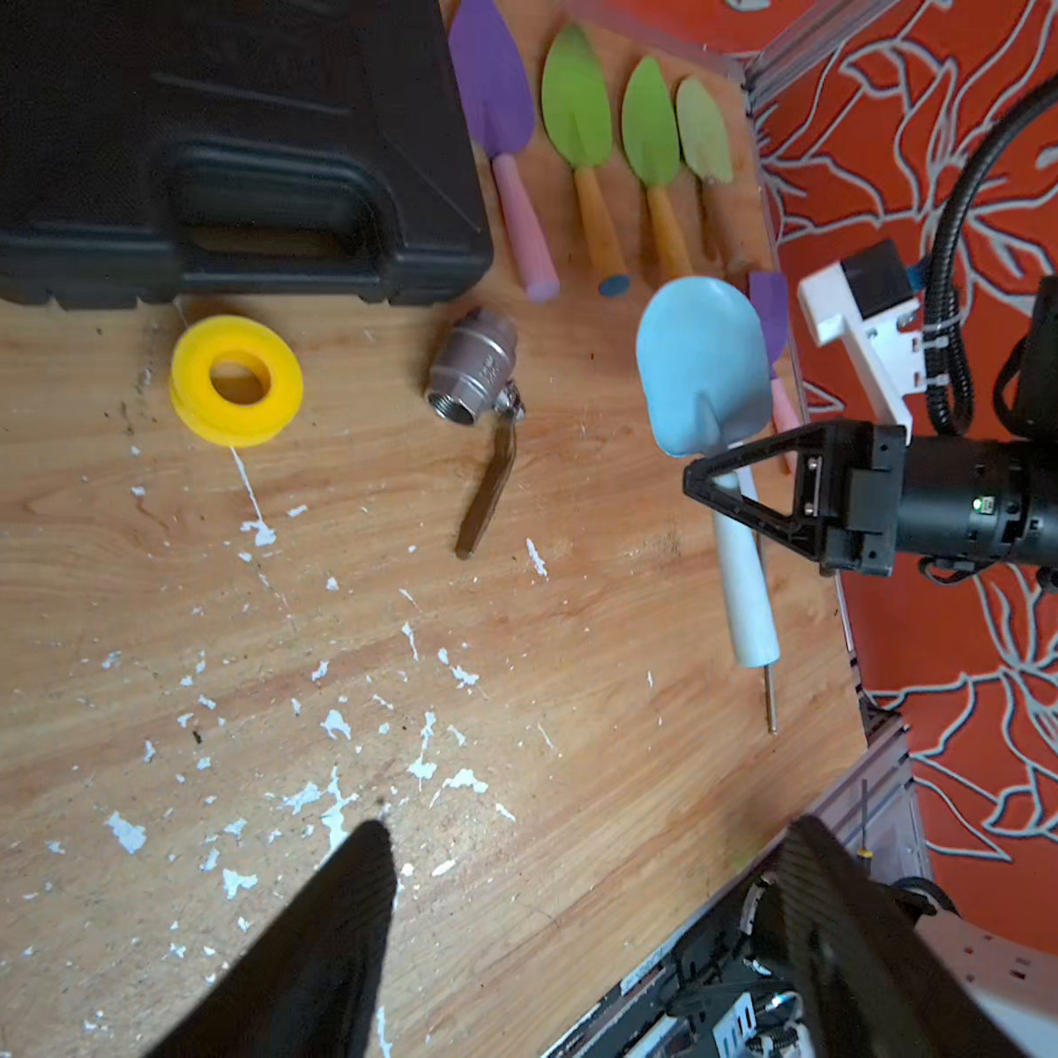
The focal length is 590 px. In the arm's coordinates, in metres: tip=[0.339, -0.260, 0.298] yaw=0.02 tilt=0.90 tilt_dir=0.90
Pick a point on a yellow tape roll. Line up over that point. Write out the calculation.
Yellow tape roll: at (235, 380)
Spot straight below the gripper: (250, 695)
Gap right in the image ≈ -0.021 m
Gap up in the image ≈ 0.153 m
Image right, in the arm's axes = (cos(yaw), sin(yaw)) = (cos(0.02), sin(0.02)) = (1.000, 0.020)
Image up, in the arm's axes = (-sin(yaw), cos(yaw)) = (-0.020, 1.000)
Move = gap right * image right + gap up * image up = -0.021 * (1.000, 0.020) + 0.153 * (-0.020, 1.000) = (-0.024, 0.153) m
Goal = tip + move = (0.339, -0.260) + (-0.024, 0.153) = (0.315, -0.107) m
Length of the move = sqrt((-0.024)^2 + 0.153^2) = 0.155 m
Lined up already (within 0.02 m)? 0.155 >= 0.02, so no
